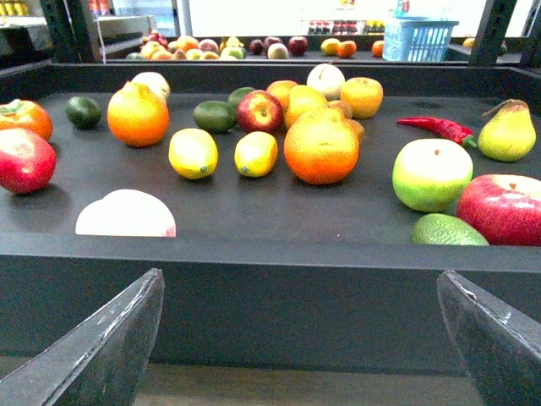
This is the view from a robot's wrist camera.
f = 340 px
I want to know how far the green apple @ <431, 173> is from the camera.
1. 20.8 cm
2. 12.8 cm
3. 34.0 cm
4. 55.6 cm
3.
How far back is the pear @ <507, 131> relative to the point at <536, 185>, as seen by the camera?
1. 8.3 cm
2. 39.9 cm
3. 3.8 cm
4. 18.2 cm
4.
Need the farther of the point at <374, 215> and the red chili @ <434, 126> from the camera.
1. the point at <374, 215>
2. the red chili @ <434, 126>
2.
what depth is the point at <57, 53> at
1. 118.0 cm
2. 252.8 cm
1.
